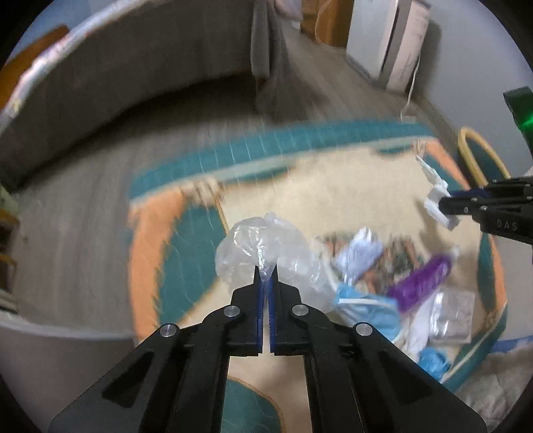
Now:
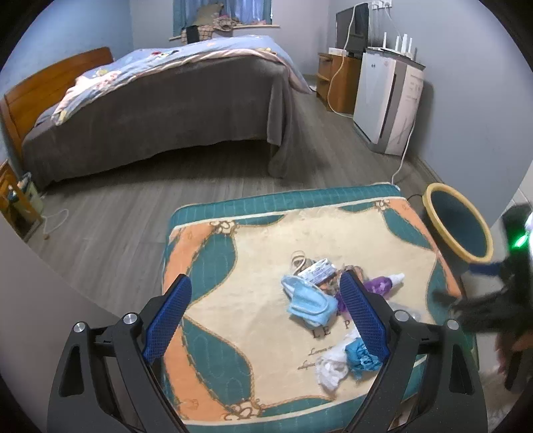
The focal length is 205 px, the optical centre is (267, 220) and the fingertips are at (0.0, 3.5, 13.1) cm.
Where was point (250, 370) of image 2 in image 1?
[279, 413]
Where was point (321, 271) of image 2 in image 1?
[366, 254]
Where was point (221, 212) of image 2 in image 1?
[196, 166]
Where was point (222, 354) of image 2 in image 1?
[235, 396]
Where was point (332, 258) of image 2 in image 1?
[375, 229]
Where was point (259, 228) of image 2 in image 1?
[259, 188]
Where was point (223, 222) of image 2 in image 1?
[201, 187]
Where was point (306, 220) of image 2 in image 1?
[329, 170]
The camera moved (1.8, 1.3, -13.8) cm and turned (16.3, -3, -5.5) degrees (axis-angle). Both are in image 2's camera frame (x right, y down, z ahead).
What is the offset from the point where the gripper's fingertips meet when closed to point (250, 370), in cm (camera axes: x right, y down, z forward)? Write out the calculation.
In image 1: (279, 413)
Lens distortion: too large to triangulate
Estimated depth ≈ 21.0 cm
Right of the camera ≈ -2.1 cm
Down from the camera ≈ 19.3 cm
From the fingertips = (right, down, depth) - fingertips = (-2.1, 19.3, 21.0) - (0.0, 3.5, 13.1) = (-2.1, 15.8, 7.9) cm
Between the fingers? no
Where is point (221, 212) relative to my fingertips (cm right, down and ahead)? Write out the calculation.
In image 1: (196, 166)
Lens distortion: too large to triangulate
Estimated depth ≈ 37.8 cm
Right of the camera = (x - centre x) × depth / focal length = (221 - 267) × 37.8 / 205 = -8.5 cm
Down from the camera = (y - centre y) × depth / focal length = (212 - 220) × 37.8 / 205 = -1.5 cm
From the fingertips = (right, down, depth) - fingertips = (-8.5, -1.5, 37.8) - (0.0, 3.5, 13.1) = (-8.5, -5.0, 24.7) cm
Between the fingers? no
